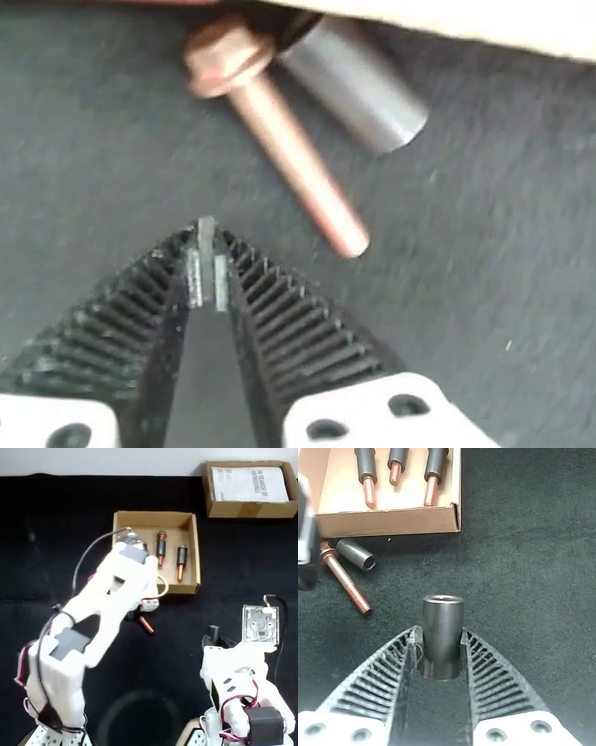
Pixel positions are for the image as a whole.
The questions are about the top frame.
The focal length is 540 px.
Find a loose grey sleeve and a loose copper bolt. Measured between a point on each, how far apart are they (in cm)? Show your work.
Loose grey sleeve: at (352, 100), depth ≈ 11.8 cm
Loose copper bolt: at (275, 154), depth ≈ 12.7 cm
Offset across the image ≈ 2.0 cm
Depth offset = 12.7 − 11.8 = 0.9 cm
Total distance = √(offset across the image² + depth offset²) = √(2.0² + 0.9²) = 2.2 cm
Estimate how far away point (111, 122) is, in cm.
12.9
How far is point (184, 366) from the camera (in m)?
0.174
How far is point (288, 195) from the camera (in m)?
0.135
